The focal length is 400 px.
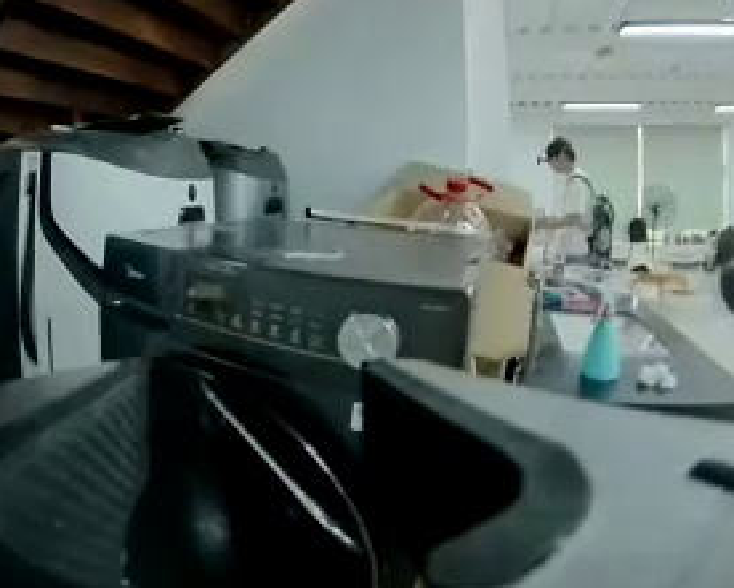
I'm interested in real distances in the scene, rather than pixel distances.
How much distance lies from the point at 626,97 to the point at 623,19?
6.939 feet

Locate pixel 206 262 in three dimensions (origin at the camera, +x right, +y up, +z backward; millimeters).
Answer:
(-215, 36, -516)

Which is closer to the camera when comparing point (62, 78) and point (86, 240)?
point (86, 240)

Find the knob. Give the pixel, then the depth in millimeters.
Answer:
(370, 333), 451 millimeters

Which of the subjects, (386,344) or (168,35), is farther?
(168,35)

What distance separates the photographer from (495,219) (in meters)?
1.585

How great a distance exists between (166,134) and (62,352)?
63.0 centimetres

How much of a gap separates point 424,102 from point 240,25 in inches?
41.93

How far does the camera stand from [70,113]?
1.518 m

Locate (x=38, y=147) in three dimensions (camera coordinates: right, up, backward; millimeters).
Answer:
(-809, 322, -732)

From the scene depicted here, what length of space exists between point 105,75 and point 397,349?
6.294ft

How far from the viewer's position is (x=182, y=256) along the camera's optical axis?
0.531 m

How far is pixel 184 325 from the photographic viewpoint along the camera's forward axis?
545 mm

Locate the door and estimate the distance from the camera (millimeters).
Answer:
(275, 482), 492 millimeters

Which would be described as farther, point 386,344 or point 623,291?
point 623,291

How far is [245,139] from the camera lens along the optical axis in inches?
78.03

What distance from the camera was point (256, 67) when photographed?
1.846 meters

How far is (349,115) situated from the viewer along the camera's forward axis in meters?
1.850

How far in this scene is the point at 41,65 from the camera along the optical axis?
1.195 m
